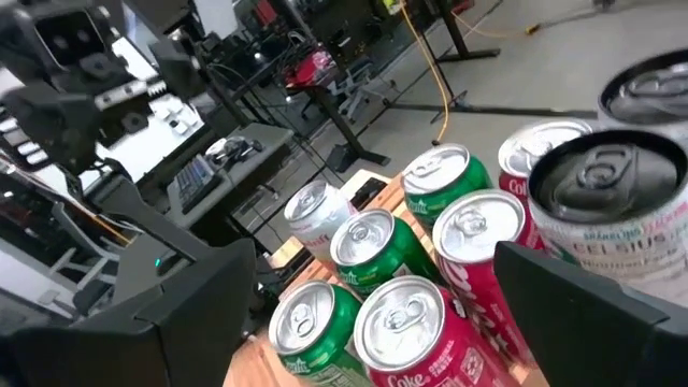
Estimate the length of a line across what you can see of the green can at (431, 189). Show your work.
Real span ~ 6.1 cm
Opposite edges: (408, 208), (473, 157)
Span in pixels = sqrt((473 - 408)**2 + (208 - 157)**2) = 83 px
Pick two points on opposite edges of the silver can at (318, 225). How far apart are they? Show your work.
Real span ~ 6.1 cm
Opposite edges: (302, 242), (346, 198)
Span in pixels = sqrt((346 - 302)**2 + (242 - 198)**2) = 62 px
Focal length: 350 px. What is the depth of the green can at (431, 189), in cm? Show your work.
Depth = focal length * real span / span in pixels = 350 * 6.1 / 83 = 25.7 cm
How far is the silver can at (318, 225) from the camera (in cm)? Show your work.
Depth = focal length * real span / span in pixels = 350 * 6.1 / 62 = 34.4 cm
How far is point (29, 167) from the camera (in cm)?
28.1
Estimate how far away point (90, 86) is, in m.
0.315
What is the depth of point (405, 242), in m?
0.248
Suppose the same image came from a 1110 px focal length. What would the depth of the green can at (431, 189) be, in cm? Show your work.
Depth = focal length * real span / span in pixels = 1110 * 6.1 / 83 = 81.6 cm
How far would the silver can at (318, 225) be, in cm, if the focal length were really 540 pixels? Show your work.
Depth = focal length * real span / span in pixels = 540 * 6.1 / 62 = 53.1 cm
